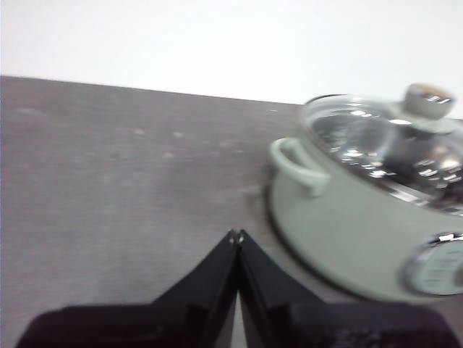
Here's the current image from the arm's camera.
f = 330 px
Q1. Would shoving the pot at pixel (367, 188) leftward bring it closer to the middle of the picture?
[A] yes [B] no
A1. A

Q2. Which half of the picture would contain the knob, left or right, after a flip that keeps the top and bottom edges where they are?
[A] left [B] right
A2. A

